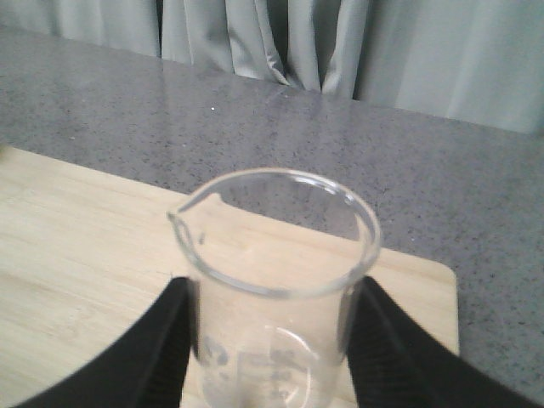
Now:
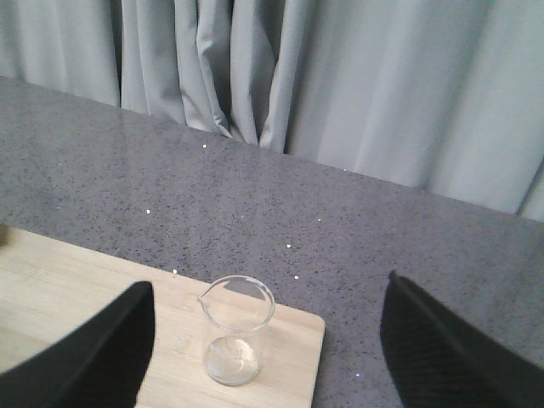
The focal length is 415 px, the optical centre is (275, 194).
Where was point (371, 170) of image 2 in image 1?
[471, 113]
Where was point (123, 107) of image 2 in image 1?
[164, 57]
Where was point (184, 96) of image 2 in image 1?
[233, 38]
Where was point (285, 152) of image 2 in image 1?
[354, 99]
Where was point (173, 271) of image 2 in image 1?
hidden
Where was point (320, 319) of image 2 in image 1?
[446, 268]
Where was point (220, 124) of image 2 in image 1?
[275, 67]
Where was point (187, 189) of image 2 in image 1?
[234, 127]
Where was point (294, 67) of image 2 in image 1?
out of view
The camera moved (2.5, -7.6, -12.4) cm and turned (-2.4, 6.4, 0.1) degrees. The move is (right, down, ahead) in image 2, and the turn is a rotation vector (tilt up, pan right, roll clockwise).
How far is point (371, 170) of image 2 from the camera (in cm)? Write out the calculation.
In image 1: (471, 113)
Lens distortion: small
Without the rotation = (471, 113) rotated by (2.4, -6.4, -0.1) degrees = (418, 99)
Shift in y = 99 - 170 = -71 px
Pixels from centre = 99 - 194 = -95 px
Depth = (focal length * move down - pixels from centre * move ahead) / shift = (415 * (-7.6) - (-95) * (-12.4)) / (-71) = (-3154 - 1178) / (-71) = -4332 / (-71) = 61.0 cm
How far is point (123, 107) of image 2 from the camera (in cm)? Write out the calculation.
In image 1: (164, 57)
Lens distortion: small
Without the rotation = (164, 57) rotated by (2.4, -6.4, -0.1) degrees = (110, 32)
Shift in y = 32 - 107 = -75 px
Pixels from centre = 32 - 194 = -162 px
Depth = (focal length * move down - pixels from centre * move ahead) / shift = (415 * (-7.6) - (-162) * (-12.4)) / (-75) = (-3154 - 2008.8) / (-75) = -5162.8 / (-75) = 68.8 cm
